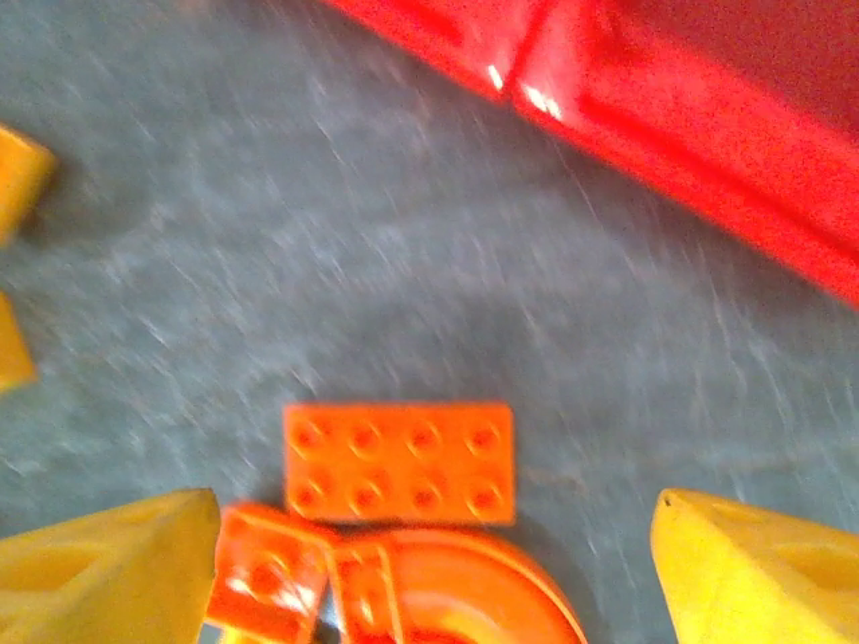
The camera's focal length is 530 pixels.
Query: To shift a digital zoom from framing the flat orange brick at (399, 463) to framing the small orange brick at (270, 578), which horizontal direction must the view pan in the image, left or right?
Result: left
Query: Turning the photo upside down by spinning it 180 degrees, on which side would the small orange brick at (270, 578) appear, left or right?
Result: right
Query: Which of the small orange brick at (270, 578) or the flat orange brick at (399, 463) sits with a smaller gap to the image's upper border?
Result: the flat orange brick
